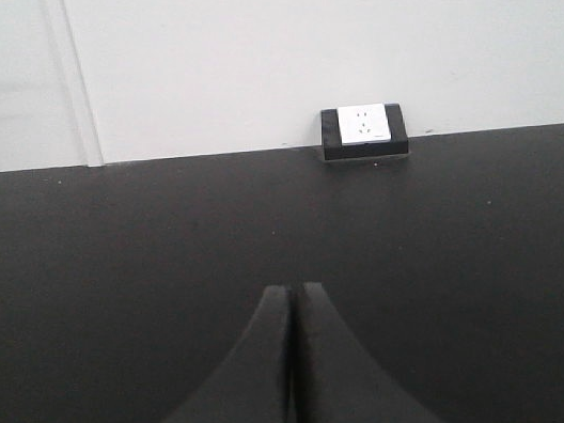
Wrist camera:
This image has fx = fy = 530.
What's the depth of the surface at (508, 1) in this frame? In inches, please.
34.0 inches
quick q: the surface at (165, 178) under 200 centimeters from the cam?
Yes
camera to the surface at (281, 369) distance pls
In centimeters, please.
8.4 centimeters
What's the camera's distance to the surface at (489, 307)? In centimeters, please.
49.8 centimeters
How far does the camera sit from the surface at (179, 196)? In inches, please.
32.4 inches
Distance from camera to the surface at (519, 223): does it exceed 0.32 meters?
Yes
